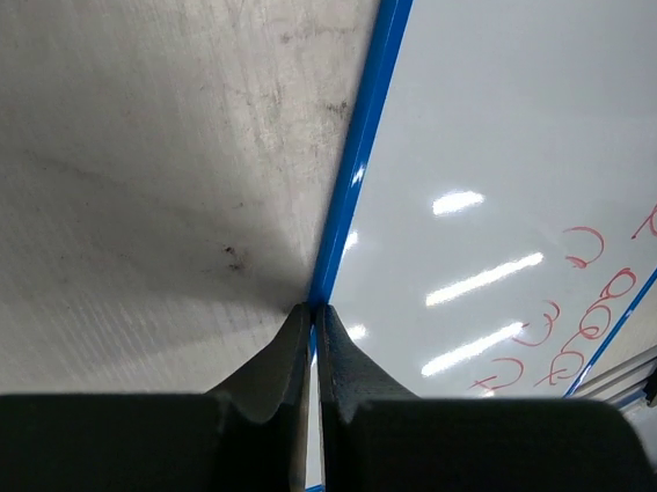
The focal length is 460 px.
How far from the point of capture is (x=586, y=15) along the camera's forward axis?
0.134m

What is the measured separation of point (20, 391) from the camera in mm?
126

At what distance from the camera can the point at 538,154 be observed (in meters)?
0.160

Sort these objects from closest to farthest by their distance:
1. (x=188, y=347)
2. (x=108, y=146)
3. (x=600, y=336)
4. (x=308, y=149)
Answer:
(x=108, y=146)
(x=308, y=149)
(x=188, y=347)
(x=600, y=336)

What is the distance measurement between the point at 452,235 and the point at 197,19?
0.108m

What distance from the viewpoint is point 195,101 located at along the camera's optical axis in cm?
10.3

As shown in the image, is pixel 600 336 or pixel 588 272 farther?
pixel 600 336

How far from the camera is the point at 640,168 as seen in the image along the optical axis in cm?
19.2

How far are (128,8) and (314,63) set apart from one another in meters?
0.041

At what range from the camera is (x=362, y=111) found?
122 mm

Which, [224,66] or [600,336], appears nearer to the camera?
[224,66]

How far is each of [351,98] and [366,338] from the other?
95 mm

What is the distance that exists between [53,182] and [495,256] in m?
0.153

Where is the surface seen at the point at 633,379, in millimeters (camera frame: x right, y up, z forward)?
(233, -102, 353)

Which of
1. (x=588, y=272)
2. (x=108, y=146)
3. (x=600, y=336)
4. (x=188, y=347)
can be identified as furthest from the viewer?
(x=600, y=336)

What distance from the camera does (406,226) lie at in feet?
0.498

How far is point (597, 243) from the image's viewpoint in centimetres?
21.3

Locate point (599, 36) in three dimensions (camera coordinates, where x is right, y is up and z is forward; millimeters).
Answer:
(80, 62, 140)

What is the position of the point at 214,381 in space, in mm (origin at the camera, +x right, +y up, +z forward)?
(-41, -48, 158)

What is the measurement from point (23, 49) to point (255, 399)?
3.05 inches

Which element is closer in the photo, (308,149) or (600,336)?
(308,149)

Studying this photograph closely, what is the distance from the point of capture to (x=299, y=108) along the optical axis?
0.377 ft
